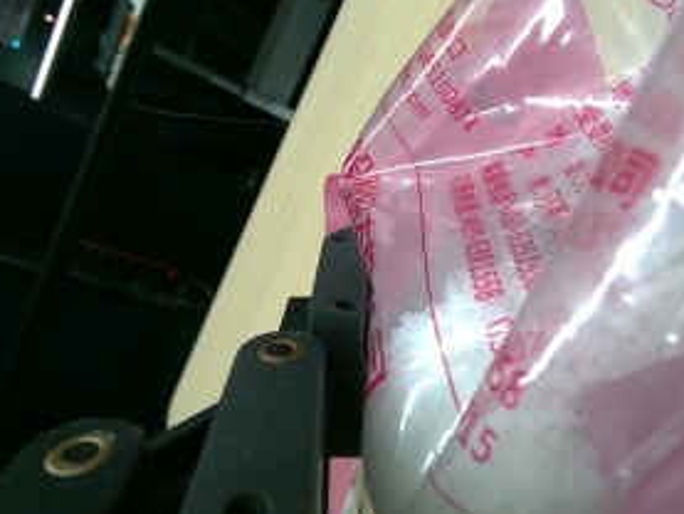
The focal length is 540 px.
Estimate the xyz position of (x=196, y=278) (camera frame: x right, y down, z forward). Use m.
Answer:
(-0.513, 0.076, 1.952)

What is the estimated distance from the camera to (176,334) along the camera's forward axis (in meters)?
1.56

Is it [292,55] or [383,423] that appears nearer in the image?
[383,423]

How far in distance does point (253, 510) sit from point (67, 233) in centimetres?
119.7

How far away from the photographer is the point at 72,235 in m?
1.12

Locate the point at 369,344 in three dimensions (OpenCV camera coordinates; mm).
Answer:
(5, 14, 87)

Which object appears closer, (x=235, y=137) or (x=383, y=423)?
(x=383, y=423)

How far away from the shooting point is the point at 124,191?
5.452ft

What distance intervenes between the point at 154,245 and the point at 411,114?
180.0cm

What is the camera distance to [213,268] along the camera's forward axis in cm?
195.3

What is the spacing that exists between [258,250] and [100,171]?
2.412ft

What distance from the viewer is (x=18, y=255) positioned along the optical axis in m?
1.55

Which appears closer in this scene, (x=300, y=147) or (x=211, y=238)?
(x=300, y=147)

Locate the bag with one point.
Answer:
(603, 282)

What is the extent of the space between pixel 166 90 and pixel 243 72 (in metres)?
0.22

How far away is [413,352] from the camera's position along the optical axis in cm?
8.3

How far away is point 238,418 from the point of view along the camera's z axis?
62mm

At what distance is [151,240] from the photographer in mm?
1813
